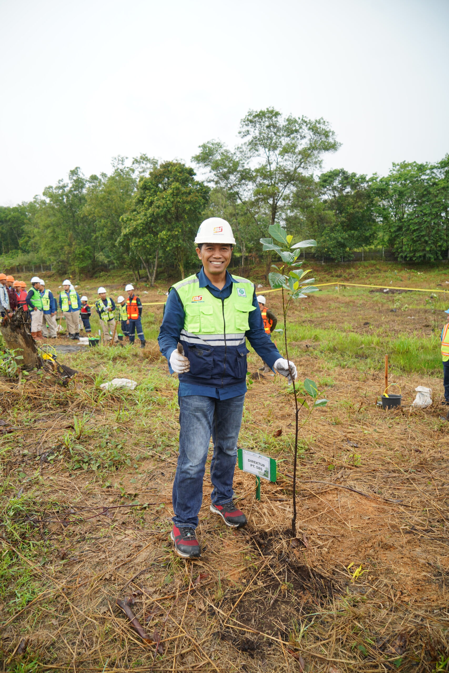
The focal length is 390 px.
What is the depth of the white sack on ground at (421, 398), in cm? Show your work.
Edges: (422, 386), (422, 408)
True size ≈ 26.6 cm
Apparent size = 408 − 386 = 22 px
Distance from the camera = focal length × true size / apparent size = 390 × 26.6 / 22 = 471.5 cm
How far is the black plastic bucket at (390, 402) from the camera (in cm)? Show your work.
Edges: (381, 401), (400, 401)
True size ≈ 22.7 cm
Apparent size = 400 − 381 = 19 px
Distance from the camera = focal length × true size / apparent size = 390 × 22.7 / 19 = 465.9 cm
